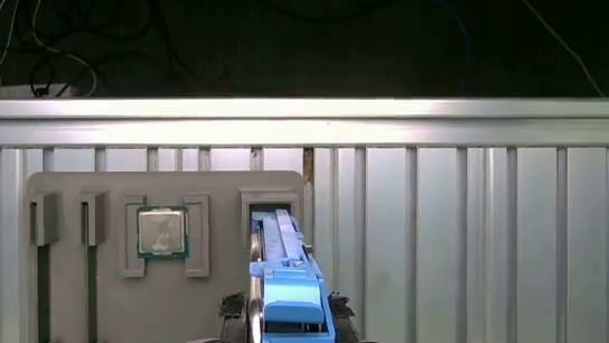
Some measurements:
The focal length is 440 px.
Operator: If I drew a straight line from the processor chip at (162, 232) to the disk at (277, 237), how long would it be? In inches, please. Number only.
Robot: 5.5
Operator: width of the processor chip at (162, 232)? In inches, please. Number only.
Robot: 1.4
Operator: Is the disk at (277, 237) nearer to the camera than the processor chip at (162, 232), or the other way round?
Robot: disk
